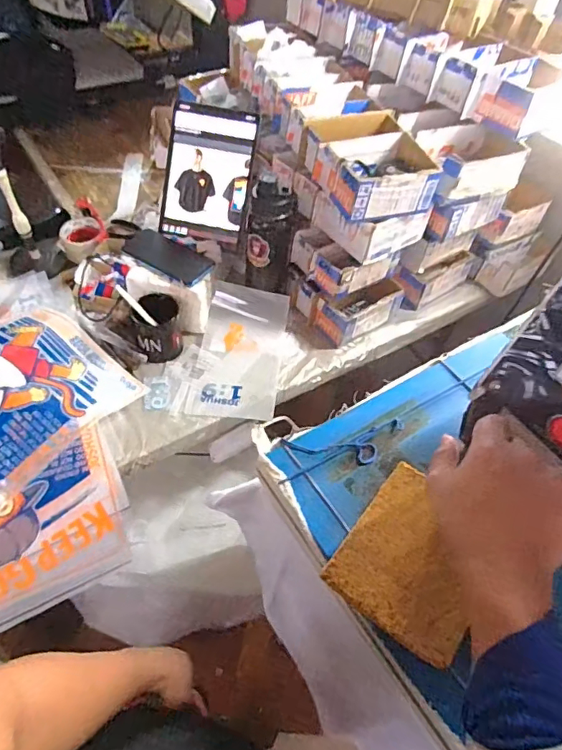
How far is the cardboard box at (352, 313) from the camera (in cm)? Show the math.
Edges: (313, 323), (403, 298)
True size ≈ 17.7 cm
Size in the image = sqrt((403 - 313)^2 + (323 - 298)^2) = 93 px
Focal length ≈ 500 px
Distance = focal length * true size / size in the image = 500 * 17.7 / 93 = 95.2 cm
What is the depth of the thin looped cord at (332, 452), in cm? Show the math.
Edges: (281, 447), (401, 422)
True size ≈ 14.6 cm
Size in the image = sqrt((401 - 281)^2 + (447 - 422)^2) = 123 px
Distance = focal length * true size / size in the image = 500 * 14.6 / 123 = 59.3 cm
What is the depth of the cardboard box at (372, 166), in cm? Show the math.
Edges: (305, 167), (438, 167)
True size ≈ 21.9 cm
Size in the image = 438 - 305 = 133 px
Distance = focal length * true size / size in the image = 500 * 21.9 / 133 = 82.3 cm
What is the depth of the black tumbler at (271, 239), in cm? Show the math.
Edges: (275, 175), (257, 289)
True size ≈ 19.9 cm
Size in the image = sqrt((275 - 257)^2 + (289 - 175)^2) = 115 px
Distance = focal length * true size / size in the image = 500 * 19.9 / 115 = 86.5 cm
